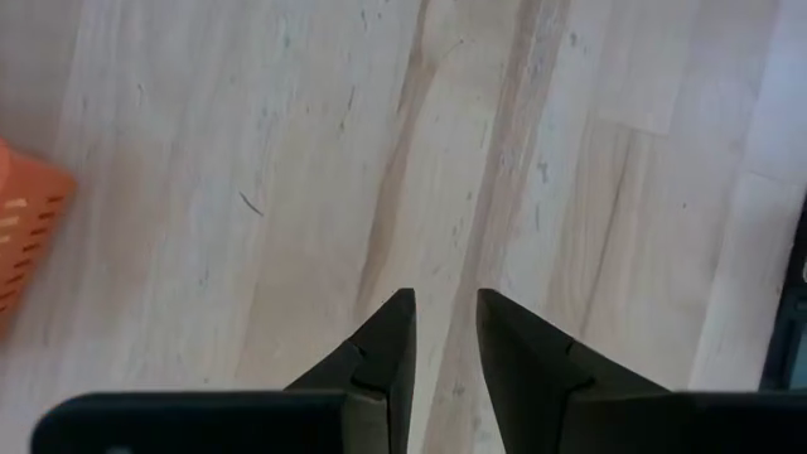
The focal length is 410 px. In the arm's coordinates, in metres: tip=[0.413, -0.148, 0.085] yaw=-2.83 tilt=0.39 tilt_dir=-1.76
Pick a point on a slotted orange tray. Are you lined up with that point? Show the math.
Slotted orange tray: at (38, 187)
Going straight down, the gripper lands at: (392, 268)
Gap right in the picture ≈ -0.138 m
Gap up in the picture ≈ 0.036 m
Picture right, in the arm's axes = (cos(yaw), sin(yaw)) = (cos(-2.83), sin(-2.83)) = (-0.952, -0.307)
Picture up, in the arm's axes = (-sin(yaw), cos(yaw)) = (0.307, -0.952)
Move = gap right × picture right + gap up × picture up = -0.138 × (-0.952, -0.307) + 0.036 × (0.307, -0.952) = (0.142, 0.008) m
Goal = tip + move = (0.413, -0.148) + (0.142, 0.008) = (0.555, -0.140) m
Length of the move = √(0.142² + 0.008²) = 0.142 m
Lined up (within 0.02 m)? 0.142 ≥ 0.02, so no
